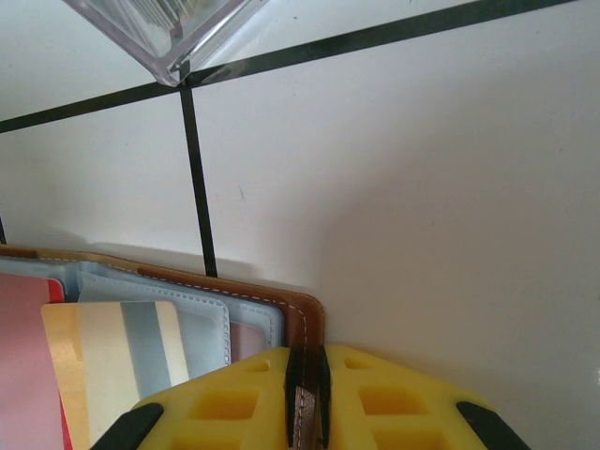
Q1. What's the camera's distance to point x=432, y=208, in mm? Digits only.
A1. 77

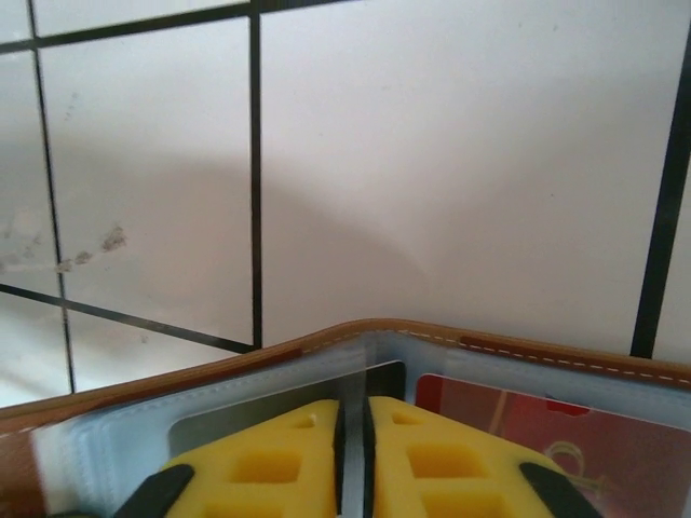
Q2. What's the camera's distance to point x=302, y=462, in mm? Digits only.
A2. 66

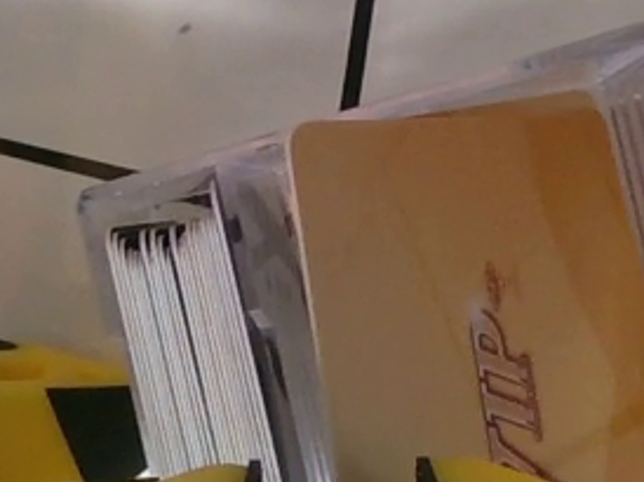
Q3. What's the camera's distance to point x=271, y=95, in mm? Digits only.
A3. 187

